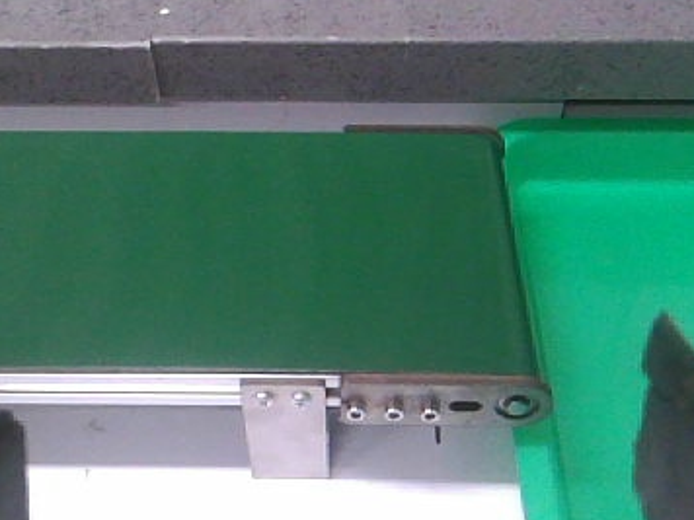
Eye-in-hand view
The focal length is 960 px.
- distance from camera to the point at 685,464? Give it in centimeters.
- ~10.5 centimeters.
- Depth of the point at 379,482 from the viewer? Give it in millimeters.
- ~426 millimeters.
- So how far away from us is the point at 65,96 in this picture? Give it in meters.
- ~0.515 meters.
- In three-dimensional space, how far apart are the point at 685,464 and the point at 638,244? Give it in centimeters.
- ~43.4 centimeters.
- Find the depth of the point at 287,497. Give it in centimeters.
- ~42.1 centimeters.
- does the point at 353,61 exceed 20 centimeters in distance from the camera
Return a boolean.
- True
